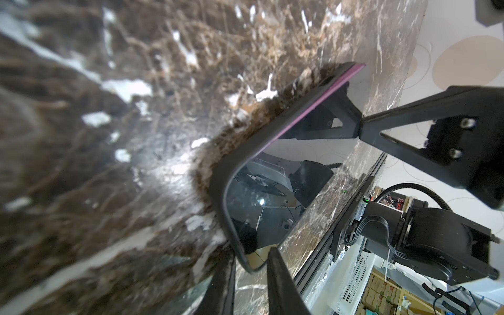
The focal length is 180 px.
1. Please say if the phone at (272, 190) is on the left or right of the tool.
Hmm, right.
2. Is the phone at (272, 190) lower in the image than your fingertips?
No.
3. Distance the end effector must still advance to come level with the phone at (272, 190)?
Looks like 18 mm.
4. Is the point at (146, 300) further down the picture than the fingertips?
Yes.
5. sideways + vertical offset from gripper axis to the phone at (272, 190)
The gripper should go 14 mm to the right and 28 mm up.
